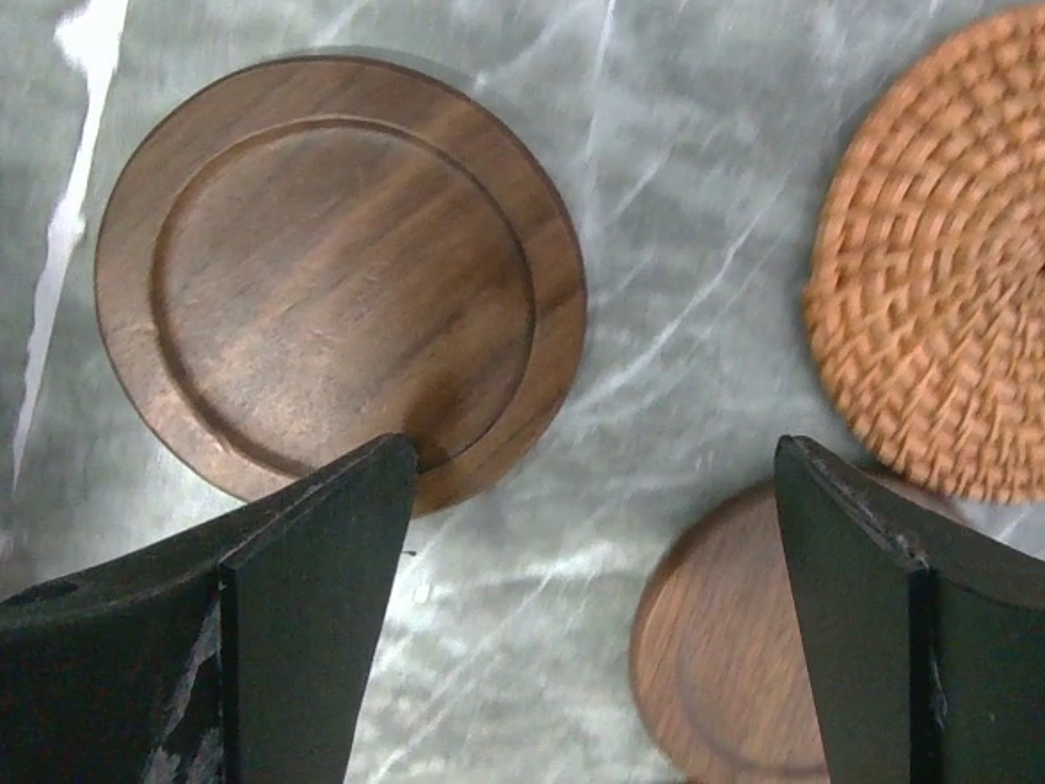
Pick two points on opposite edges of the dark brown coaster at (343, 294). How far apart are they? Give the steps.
Real span ≈ 8.9 cm
Edge pixels: (96, 261), (585, 302)
Apparent span = √((585 - 96)² + (302 - 261)²) = 491 px
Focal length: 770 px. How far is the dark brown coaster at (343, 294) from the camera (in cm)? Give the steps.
Distance = focal length × real span / apparent span = 770 × 8.9 / 491 = 14.0 cm
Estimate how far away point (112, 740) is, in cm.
6.4
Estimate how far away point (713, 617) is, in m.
0.17
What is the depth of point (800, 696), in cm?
18.3
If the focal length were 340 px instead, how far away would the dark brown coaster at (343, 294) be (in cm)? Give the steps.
Distance = focal length × real span / apparent span = 340 × 8.9 / 491 = 6.2 cm
